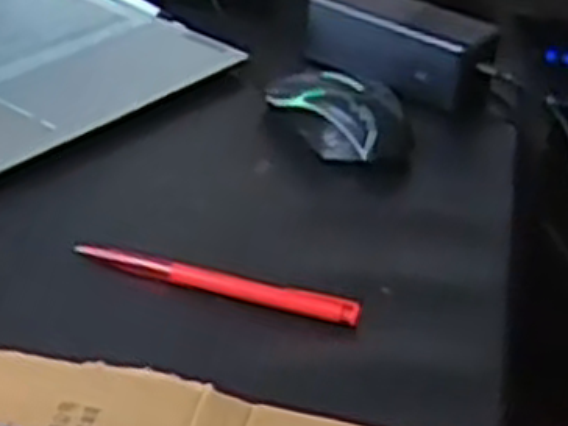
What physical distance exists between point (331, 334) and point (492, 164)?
0.21m

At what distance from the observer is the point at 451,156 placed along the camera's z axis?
0.68 metres

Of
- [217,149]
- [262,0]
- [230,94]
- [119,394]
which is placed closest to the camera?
[119,394]

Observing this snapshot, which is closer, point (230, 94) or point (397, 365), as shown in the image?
point (397, 365)

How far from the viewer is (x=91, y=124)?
0.66 metres

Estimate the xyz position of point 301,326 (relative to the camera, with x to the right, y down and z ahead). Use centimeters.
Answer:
(0.9, 5.5, 53.8)

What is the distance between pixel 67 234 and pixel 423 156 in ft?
0.72

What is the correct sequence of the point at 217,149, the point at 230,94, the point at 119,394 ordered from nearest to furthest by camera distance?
the point at 119,394, the point at 217,149, the point at 230,94

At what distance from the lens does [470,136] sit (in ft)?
2.40

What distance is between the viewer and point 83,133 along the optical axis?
0.66 metres

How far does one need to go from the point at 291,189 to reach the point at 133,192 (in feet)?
0.30

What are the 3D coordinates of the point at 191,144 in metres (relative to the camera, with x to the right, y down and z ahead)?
(-0.053, -0.039, 0.649)

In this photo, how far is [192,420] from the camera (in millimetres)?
455

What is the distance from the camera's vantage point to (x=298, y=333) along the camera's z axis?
1.757 ft

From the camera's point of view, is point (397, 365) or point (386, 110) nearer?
point (397, 365)

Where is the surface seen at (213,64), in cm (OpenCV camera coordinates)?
(-4.6, -9.6, 74.0)

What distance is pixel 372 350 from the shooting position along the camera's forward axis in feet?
1.72

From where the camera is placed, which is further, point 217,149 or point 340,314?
point 217,149

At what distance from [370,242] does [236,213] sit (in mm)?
79

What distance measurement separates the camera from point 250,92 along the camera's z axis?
73.8 centimetres

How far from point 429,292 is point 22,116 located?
0.26 m

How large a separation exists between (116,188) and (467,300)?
0.636ft

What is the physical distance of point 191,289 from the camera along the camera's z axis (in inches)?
21.68
